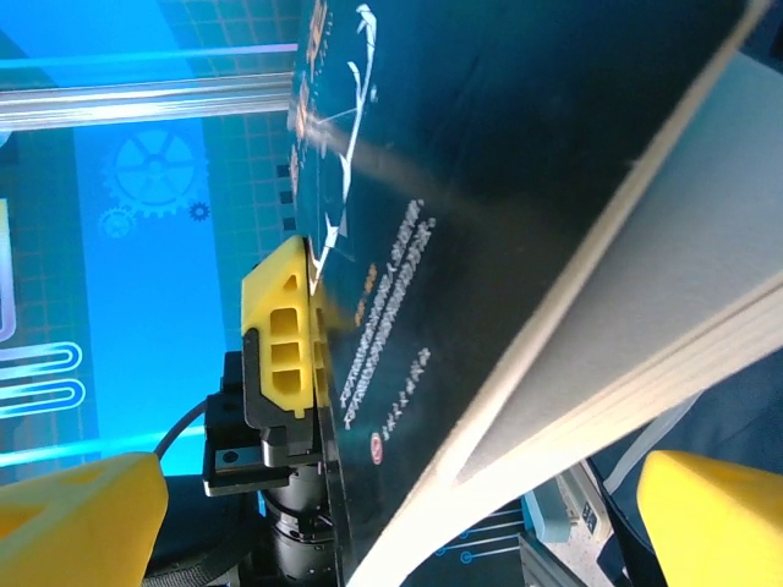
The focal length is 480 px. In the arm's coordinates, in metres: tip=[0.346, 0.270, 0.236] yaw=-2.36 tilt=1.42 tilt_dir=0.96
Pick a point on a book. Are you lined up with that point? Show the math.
Book: pixel (480, 143)
Where the gripper would land, going straight down: (400, 476)
Offset right in the image ≈ -0.012 m (measured in the arm's xy plane; from this camera angle, the point appears right of the landing spot)
Offset up in the image ≈ 0.060 m
Image right, in the arm's axes = (cos(yaw), sin(yaw)) = (cos(-2.36), sin(-2.36)) = (-0.710, -0.704)
Image up, in the arm's axes = (-sin(yaw), cos(yaw)) = (0.704, -0.710)
Move = offset right × image right + offset up × image up = -0.012 × (-0.710, -0.704) + 0.060 × (0.704, -0.710) = (0.051, -0.034) m
New position = tip + move = (0.346, 0.270) + (0.051, -0.034) = (0.397, 0.236) m
Length of the move = √(0.051² + (-0.034)²) = 0.061 m
Lined up (within 0.02 m)? 0.061 ≥ 0.02, so no
